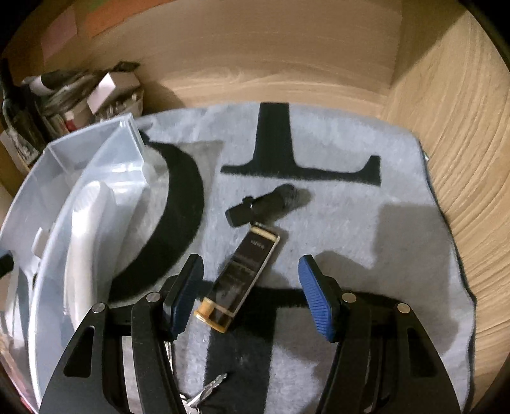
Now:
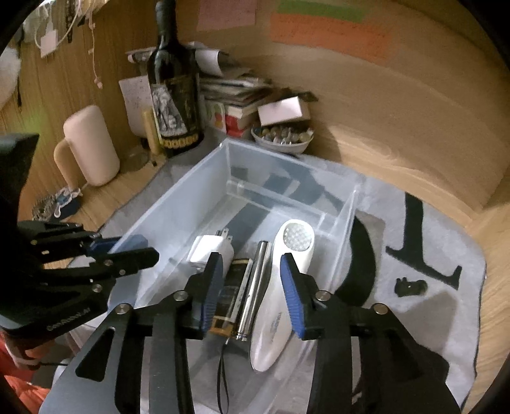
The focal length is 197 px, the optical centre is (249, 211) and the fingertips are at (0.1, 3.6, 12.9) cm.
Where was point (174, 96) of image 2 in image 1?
[20, 130]
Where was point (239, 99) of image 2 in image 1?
[65, 103]
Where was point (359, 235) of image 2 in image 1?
[182, 168]
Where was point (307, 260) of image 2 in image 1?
[90, 216]
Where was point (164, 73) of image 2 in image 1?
[11, 117]
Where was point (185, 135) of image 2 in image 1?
[38, 157]
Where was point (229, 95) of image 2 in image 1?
[57, 104]
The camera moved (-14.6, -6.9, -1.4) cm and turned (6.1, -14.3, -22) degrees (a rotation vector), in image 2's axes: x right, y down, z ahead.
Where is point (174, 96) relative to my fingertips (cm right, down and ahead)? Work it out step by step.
Same point in image 1: (20, 130)
Lens distortion: too large to triangulate
Depth ≈ 22.6 cm
Right of the camera ≈ -10.4 cm
Down from the camera ≈ -16.1 cm
From the fingertips = (right, down, depth) − fingertips = (-10.4, -16.1, 22.6) − (0.1, 3.6, 12.9) = (-10.5, -19.7, 9.7) cm
Between the fingers? no
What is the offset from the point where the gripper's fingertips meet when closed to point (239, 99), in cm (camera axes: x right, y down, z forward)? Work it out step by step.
Same point in image 1: (65, 103)
Lens distortion: too large to triangulate
Depth ≈ 26.6 cm
Right of the camera ≈ -1.6 cm
Down from the camera ≈ -17.3 cm
From the fingertips = (right, down, depth) − fingertips = (-1.6, -17.3, 26.6) − (0.1, 3.6, 12.9) = (-1.7, -20.9, 13.7) cm
Between the fingers? no
